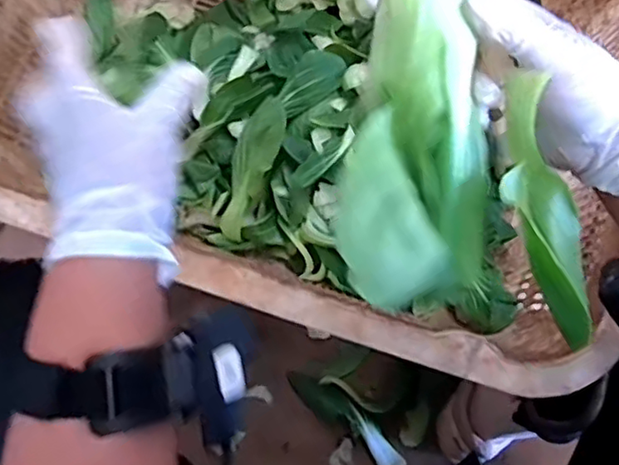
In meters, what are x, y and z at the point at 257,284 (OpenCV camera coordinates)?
(-0.032, 0.034, 0.431)

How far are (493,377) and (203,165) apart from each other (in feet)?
1.48

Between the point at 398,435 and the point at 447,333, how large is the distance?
0.37 meters

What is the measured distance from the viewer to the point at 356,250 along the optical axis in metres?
0.25

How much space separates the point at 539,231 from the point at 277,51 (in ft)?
1.80

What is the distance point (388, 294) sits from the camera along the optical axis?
255 mm

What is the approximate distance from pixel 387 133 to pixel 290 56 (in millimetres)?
539

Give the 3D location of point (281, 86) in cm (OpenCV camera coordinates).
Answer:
(-2.8, -17.1, 72.0)

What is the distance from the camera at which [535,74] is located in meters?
0.26

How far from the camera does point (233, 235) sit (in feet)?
2.46

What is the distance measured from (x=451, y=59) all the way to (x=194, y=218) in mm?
540

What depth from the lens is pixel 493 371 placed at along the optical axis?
0.41m

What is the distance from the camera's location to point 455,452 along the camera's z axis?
0.70 metres

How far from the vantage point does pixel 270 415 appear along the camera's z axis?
0.77 m

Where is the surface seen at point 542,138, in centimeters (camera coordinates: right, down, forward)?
(12.0, -4.8, 29.9)

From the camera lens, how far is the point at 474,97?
280mm

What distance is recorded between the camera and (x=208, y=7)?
83.4 cm
